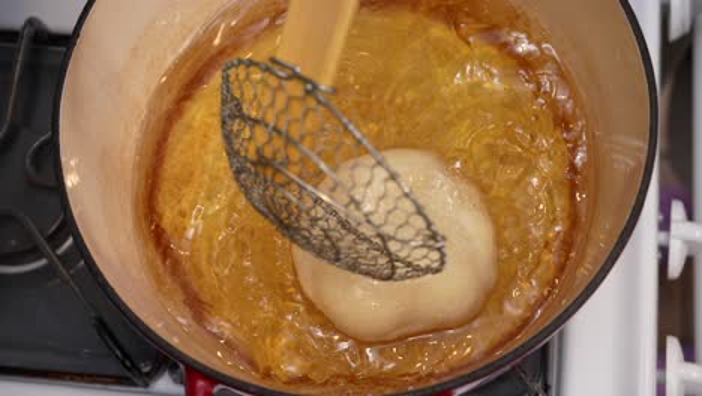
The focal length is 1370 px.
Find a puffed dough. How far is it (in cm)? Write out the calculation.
Location: (419, 293)
Opposite edges: (341, 330), (480, 197)
Size in the image = sqrt((480 - 341)**2 + (330 - 197)**2) = 192 px
Real size ~ 8.5 cm
Depth = focal length * real size / size in the image = 1370 * 8.5 / 192 = 60.7 cm
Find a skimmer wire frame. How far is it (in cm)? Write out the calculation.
Location: (321, 176)
Opposite edges: (222, 74), (419, 276)
Size in the image = sqrt((419 - 222)**2 + (276 - 74)**2) = 282 px
Real size ~ 11.9 cm
Depth = focal length * real size / size in the image = 1370 * 11.9 / 282 = 57.8 cm
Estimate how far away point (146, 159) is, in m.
0.660
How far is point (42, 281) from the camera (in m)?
0.671
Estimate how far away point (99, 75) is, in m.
0.628
